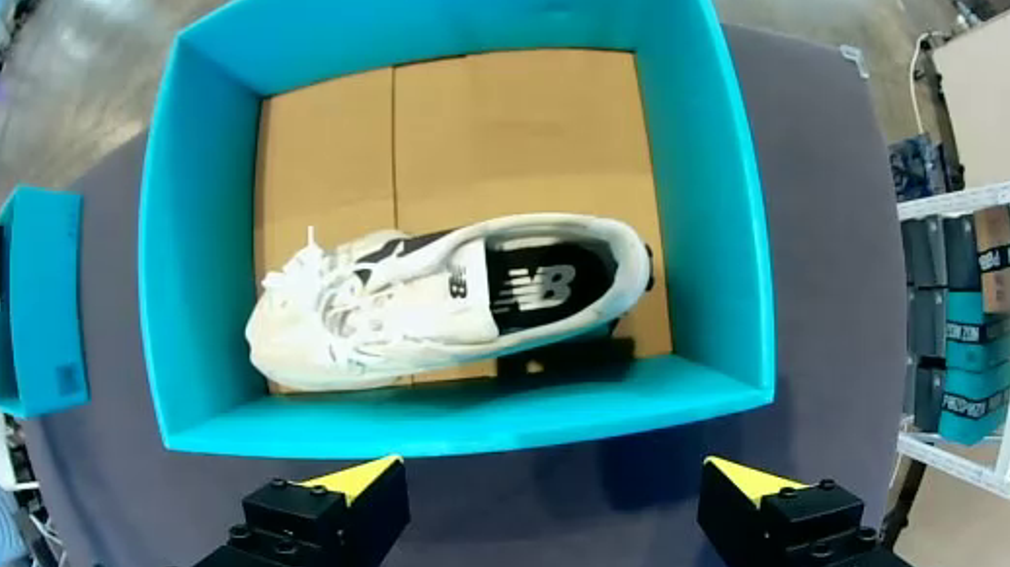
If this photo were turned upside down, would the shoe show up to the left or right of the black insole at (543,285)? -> right
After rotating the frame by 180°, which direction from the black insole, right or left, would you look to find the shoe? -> right
